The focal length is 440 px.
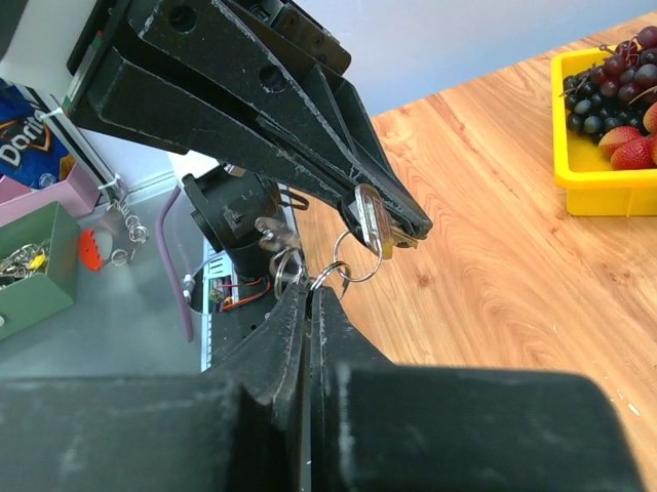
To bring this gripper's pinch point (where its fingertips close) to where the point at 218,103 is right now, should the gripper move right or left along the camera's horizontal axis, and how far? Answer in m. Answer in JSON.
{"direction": "left", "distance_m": 0.024}

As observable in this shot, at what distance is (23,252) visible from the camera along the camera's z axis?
682 mm

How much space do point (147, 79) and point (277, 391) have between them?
0.108 m

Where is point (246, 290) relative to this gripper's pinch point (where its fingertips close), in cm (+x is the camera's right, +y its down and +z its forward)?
(-8.2, 3.4, 35.6)

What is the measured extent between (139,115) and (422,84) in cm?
67.0

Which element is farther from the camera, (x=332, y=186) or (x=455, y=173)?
(x=455, y=173)

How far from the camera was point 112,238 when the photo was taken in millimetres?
668

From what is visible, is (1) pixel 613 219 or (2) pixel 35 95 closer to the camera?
(1) pixel 613 219

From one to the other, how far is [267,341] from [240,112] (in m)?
0.088

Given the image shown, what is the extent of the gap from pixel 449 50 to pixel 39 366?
2.416ft

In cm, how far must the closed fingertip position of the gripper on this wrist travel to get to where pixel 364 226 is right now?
3.6

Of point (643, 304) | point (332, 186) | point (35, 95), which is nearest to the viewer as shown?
point (332, 186)

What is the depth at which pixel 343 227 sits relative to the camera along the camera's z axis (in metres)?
0.551

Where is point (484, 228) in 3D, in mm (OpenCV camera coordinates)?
(167, -20, 483)

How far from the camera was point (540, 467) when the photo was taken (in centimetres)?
3.0

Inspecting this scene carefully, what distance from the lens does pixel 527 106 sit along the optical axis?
2.003 feet

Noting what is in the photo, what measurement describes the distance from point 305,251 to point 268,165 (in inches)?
15.03

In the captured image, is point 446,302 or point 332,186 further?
point 446,302

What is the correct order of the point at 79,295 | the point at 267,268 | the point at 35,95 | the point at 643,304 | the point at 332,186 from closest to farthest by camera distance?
the point at 332,186, the point at 643,304, the point at 267,268, the point at 79,295, the point at 35,95

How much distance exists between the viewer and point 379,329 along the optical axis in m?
0.433

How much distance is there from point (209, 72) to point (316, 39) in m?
0.060

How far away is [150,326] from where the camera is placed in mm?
518

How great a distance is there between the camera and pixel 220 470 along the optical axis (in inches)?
1.27

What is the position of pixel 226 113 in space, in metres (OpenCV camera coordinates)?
(-0.035, -0.045, 0.146)

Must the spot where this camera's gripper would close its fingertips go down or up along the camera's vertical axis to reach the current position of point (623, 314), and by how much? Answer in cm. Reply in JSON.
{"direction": "down", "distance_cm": 4.0}

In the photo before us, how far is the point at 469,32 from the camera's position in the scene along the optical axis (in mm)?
691

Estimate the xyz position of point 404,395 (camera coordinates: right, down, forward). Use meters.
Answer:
(0.006, 0.011, 0.033)
